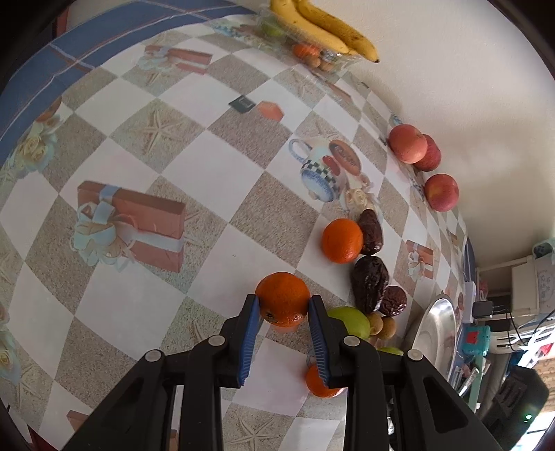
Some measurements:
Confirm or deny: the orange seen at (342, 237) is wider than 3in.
No.
